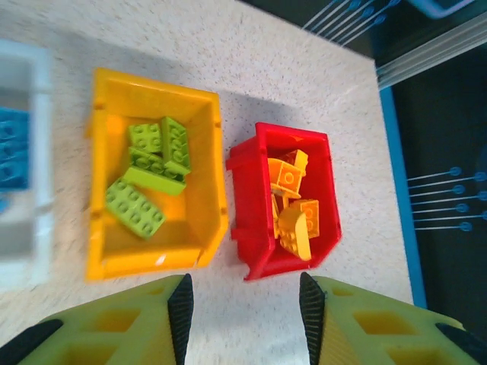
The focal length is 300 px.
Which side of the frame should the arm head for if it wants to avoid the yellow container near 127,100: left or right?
right
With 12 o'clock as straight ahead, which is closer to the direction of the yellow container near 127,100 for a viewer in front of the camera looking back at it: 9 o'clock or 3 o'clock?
3 o'clock
